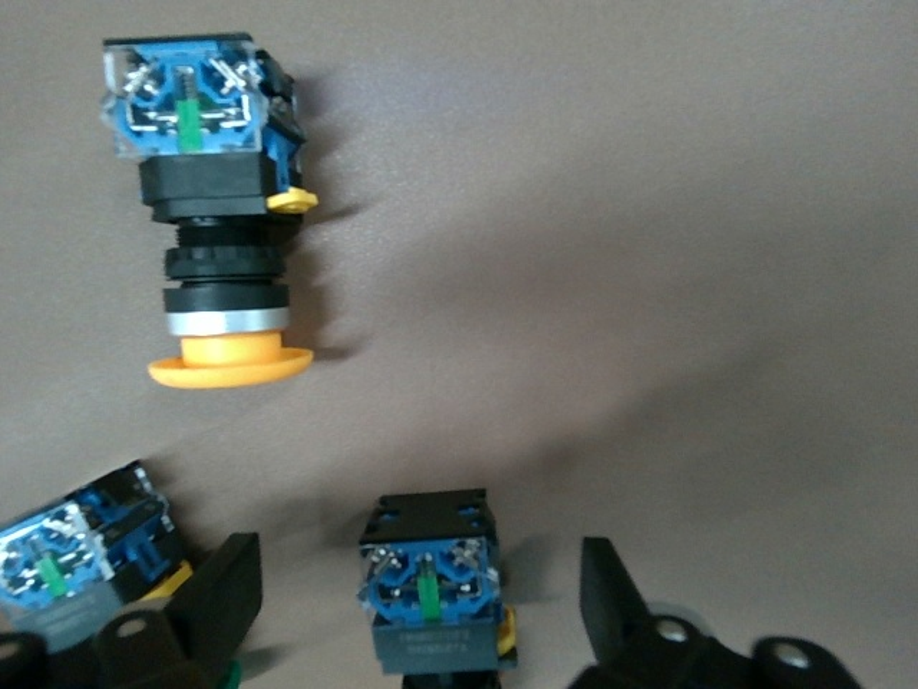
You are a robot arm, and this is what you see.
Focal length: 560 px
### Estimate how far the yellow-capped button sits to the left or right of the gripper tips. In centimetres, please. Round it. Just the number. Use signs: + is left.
5

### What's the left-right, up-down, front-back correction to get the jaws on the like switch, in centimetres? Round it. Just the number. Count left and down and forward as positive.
[0, 0, -2]

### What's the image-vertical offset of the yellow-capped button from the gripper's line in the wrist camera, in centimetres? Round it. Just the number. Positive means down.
-9

